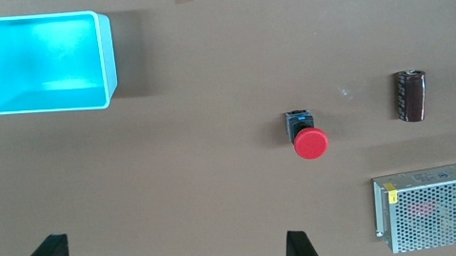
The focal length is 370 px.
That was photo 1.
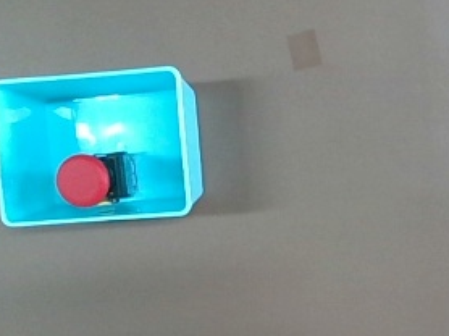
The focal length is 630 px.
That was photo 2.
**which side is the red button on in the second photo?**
left

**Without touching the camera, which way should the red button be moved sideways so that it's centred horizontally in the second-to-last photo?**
left

